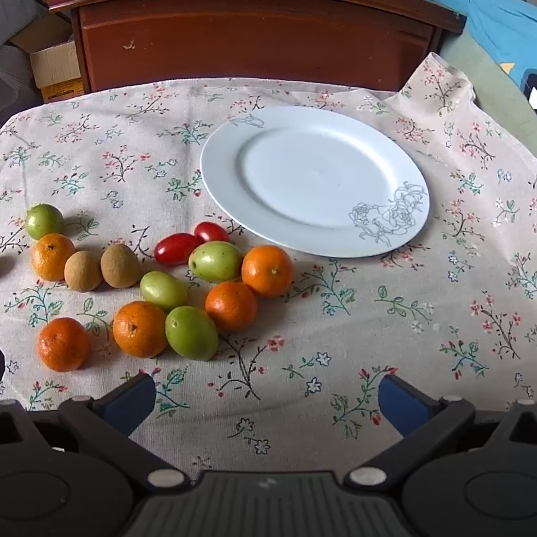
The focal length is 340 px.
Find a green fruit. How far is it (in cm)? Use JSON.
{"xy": [190, 328], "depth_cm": 17.6}
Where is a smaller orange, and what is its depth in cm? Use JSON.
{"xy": [231, 303], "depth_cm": 19.3}
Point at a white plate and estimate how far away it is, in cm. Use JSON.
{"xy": [313, 181], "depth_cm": 28.5}
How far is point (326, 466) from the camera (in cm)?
16.8
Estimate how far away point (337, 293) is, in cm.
23.0
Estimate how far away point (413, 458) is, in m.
0.061
